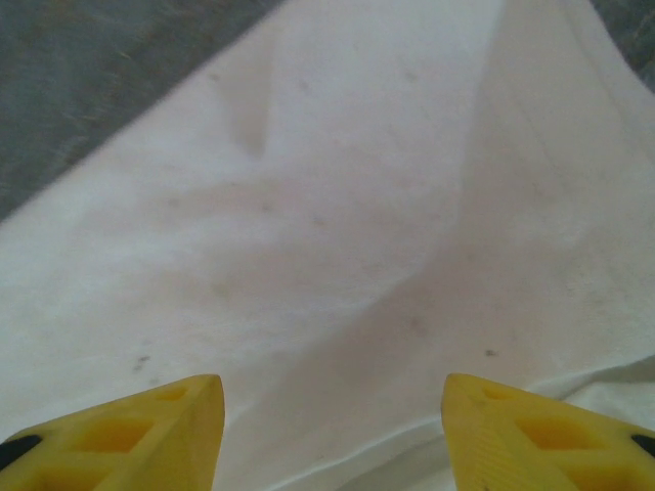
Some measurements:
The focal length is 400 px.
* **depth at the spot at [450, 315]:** 4.3 inches.
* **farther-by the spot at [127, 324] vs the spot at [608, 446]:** 2.5 inches.
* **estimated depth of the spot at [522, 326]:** 4.1 inches.
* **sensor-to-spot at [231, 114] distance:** 4.4 inches.
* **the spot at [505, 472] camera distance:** 2.5 inches.
